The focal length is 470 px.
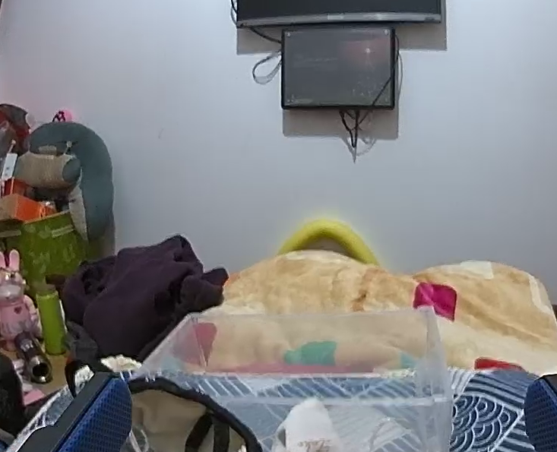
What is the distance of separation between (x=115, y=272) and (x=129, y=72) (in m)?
1.123

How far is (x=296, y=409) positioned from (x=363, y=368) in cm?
19.0

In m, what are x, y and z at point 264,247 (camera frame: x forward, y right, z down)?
(1.824, -0.053, 0.082)

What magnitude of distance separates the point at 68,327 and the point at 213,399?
0.890 metres

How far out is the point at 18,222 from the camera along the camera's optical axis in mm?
1531

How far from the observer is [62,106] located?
1932mm

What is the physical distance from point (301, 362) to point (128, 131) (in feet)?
5.346

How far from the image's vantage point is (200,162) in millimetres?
1819

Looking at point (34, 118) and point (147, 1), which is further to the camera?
point (34, 118)

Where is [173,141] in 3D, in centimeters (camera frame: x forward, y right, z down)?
(183.0, -42.1, -33.6)

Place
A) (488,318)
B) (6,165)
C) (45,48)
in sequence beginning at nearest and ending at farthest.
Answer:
(488,318), (6,165), (45,48)

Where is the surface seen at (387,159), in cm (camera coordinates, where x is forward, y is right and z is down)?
(163.2, 38.5, -24.0)

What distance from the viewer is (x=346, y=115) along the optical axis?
5.373ft

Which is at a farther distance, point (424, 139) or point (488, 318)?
point (424, 139)

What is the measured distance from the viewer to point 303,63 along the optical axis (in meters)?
1.563

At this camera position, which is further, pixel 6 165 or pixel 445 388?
pixel 6 165

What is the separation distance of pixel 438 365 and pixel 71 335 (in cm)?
98.1

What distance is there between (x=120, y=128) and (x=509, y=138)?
152.6cm

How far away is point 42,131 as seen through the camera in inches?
73.86

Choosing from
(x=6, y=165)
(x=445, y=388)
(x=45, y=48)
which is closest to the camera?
(x=445, y=388)

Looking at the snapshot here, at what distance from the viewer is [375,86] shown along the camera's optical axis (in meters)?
1.515

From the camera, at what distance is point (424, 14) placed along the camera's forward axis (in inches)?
56.29

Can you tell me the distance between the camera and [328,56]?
1535 millimetres
